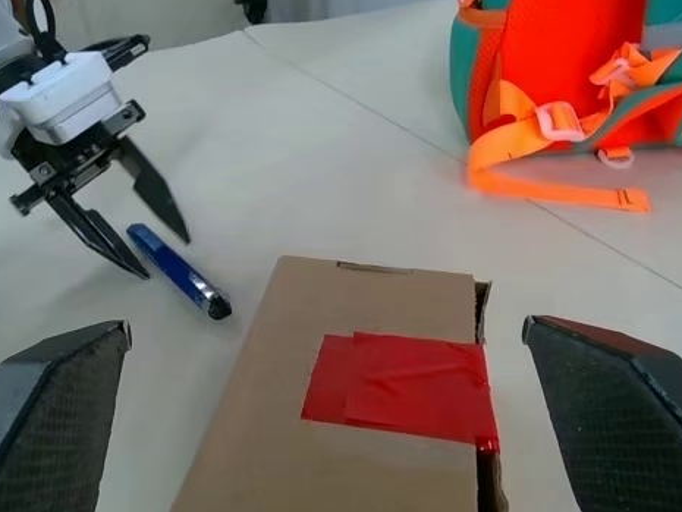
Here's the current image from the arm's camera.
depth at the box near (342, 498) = 6.4 in
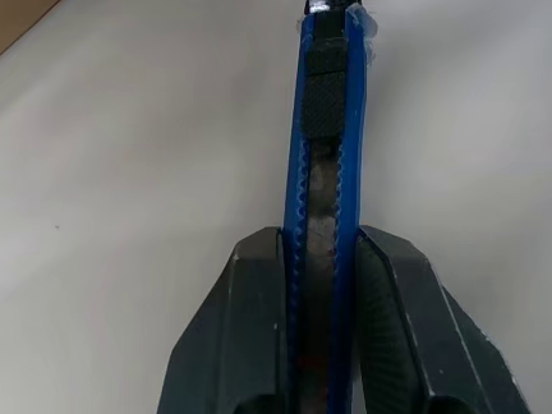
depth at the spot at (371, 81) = 4.6 in
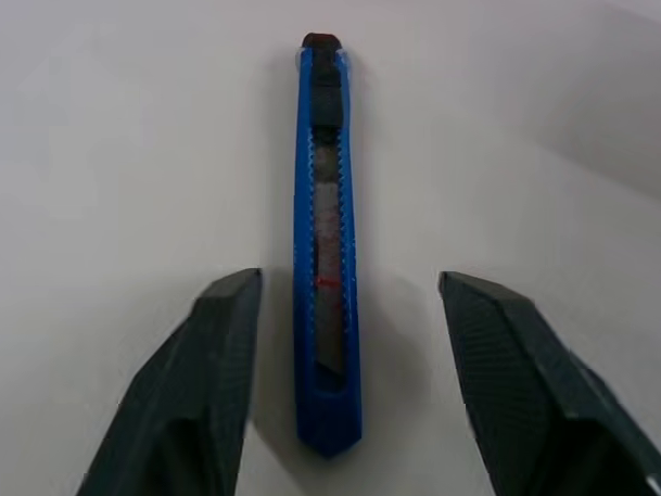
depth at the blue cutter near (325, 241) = 4.2 in
